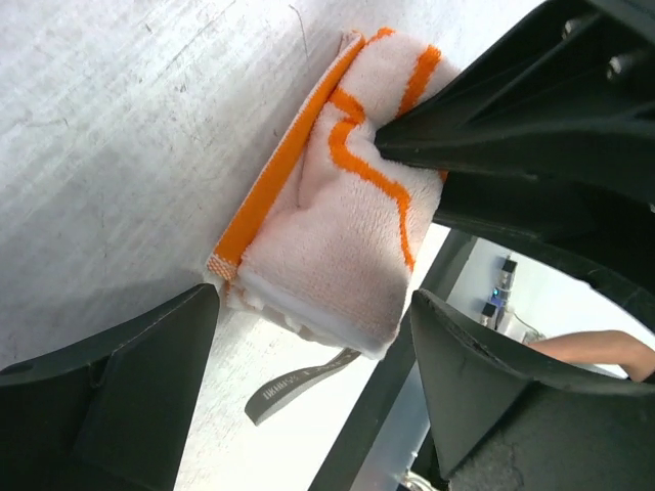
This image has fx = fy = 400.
Between pixel (310, 108) and pixel (490, 158), the object deeper in the scene is pixel (310, 108).
The camera depth at pixel (291, 211) is 15.1cm.
Pixel (258, 71) and pixel (175, 403) differ in depth, and the closer of them is pixel (175, 403).
The vector from pixel (258, 71) to pixel (175, 403) has a length of 10.8cm.
Pixel (132, 301) appears at a camera distance of 12.5cm.
The range from the camera to pixel (527, 169) is 11.4cm.
